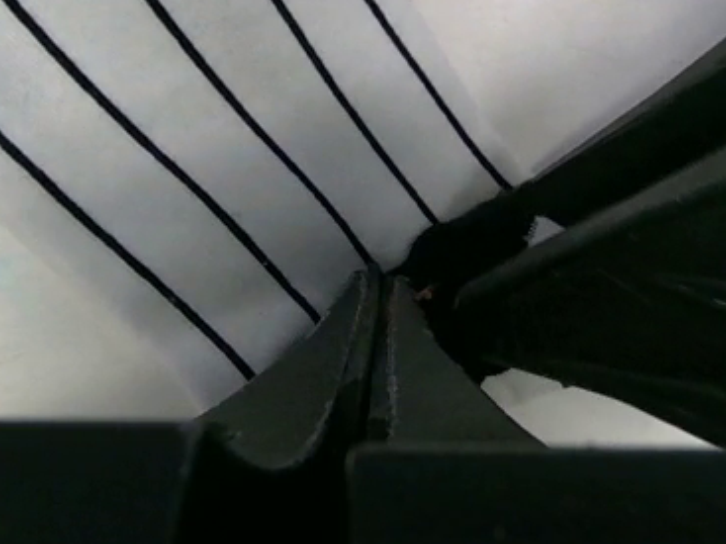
Input: Estimate the camera's range to the spot at pixel (x=503, y=214). I need it in mm.
Output: about 157 millimetres
Input: Estimate the camera's range to the spot at pixel (x=691, y=309). I need it in mm.
Output: about 114 millimetres
Input: Estimate the camera's range to the spot at pixel (x=8, y=6). I need it in mm.
Output: about 127 millimetres
Input: Estimate the camera's range to the spot at pixel (x=129, y=159). I need it in mm.
Output: about 137 millimetres
Input: Estimate the camera's range to the spot at pixel (x=699, y=277). I need it in mm.
Output: about 110 millimetres
Input: Estimate the camera's range to the spot at pixel (x=610, y=153). I need it in mm.
Output: about 144 millimetres
Input: How far away does the spot at pixel (x=519, y=299) sit from the point where this was shot, in mm?
Output: about 127 millimetres
Input: Tell me how far it is between the spot at pixel (x=699, y=277) and the spot at pixel (x=503, y=214). I need it in mm.
Output: about 53 millimetres
